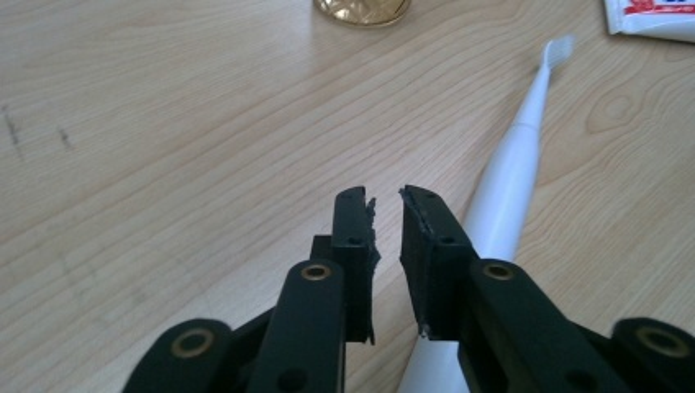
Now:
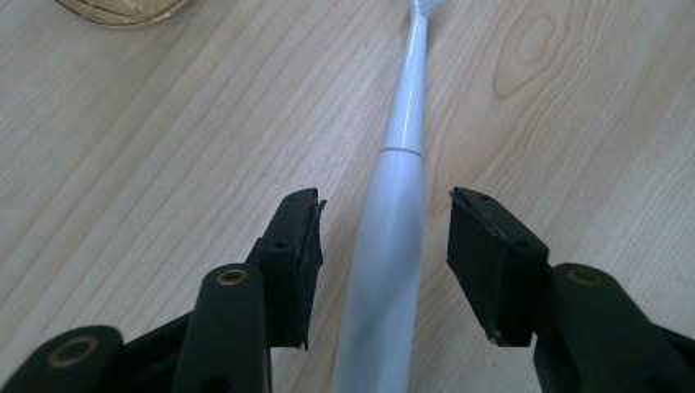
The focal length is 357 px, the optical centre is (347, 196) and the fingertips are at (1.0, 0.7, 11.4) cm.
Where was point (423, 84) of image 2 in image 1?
[543, 103]
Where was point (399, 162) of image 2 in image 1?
[525, 134]
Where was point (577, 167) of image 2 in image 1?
[644, 189]
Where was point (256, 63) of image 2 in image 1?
[427, 66]
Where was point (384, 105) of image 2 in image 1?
[508, 113]
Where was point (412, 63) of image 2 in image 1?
[536, 90]
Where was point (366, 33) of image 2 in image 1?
[503, 72]
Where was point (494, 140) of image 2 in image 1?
[583, 154]
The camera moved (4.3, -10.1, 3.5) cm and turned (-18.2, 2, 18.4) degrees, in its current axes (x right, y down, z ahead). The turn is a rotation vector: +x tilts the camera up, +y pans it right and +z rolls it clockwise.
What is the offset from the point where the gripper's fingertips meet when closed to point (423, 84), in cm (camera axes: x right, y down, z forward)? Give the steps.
Match in image 1: (543, 103)
Lens distortion: small
With the camera's turn undone = (543, 103) rotated by (18.2, -2, -18.4) degrees = (496, -99)
Disparity in y = -99 - 84 = -183 px
Pixels from centre = -99 - 196 = -295 px
Depth = (focal length * move down - pixels from centre * move ahead) / disparity = (357 * (-10.1) - (-295) * 3.5) / (-183) = (-3605.7 - (-1032.5)) / (-183) = -2573.2 / (-183) = 14.1 cm
Right of the camera = (x - centre x) * depth / focal length = (423 - 347) * 14.1 / 357 = 3.0 cm
Down from the camera = (y - centre y) * depth / focal length = (84 - 196) * 14.1 / 357 = -4.4 cm
From the fingertips = (right, down, depth) - fingertips = (3.0, -4.4, 14.1) - (1.0, 0.7, 11.4) = (2.0, -5.1, 2.7) cm
Between the fingers? no
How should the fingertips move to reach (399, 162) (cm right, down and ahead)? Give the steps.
Match in image 1: (525, 134)
Lens distortion: small
With the camera's turn undone = (525, 134) rotated by (18.2, -2, -18.4) degrees = (482, -51)
Disparity in y = -51 - 162 = -213 px
Pixels from centre = -51 - 196 = -247 px
Depth = (focal length * move down - pixels from centre * move ahead) / disparity = (357 * (-10.1) - (-247) * 3.5) / (-213) = (-3605.7 - (-864.5)) / (-213) = -2741.2 / (-213) = 12.9 cm
Right of the camera = (x - centre x) * depth / focal length = (399 - 347) * 12.9 / 357 = 1.9 cm
Down from the camera = (y - centre y) * depth / focal length = (162 - 196) * 12.9 / 357 = -1.2 cm
From the fingertips = (right, down, depth) - fingertips = (1.9, -1.2, 12.9) - (1.0, 0.7, 11.4) = (0.9, -1.9, 1.5) cm
Between the fingers? no
